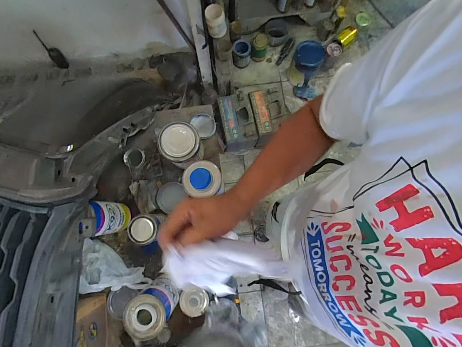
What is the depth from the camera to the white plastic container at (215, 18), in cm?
126.4
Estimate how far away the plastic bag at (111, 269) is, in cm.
64.1
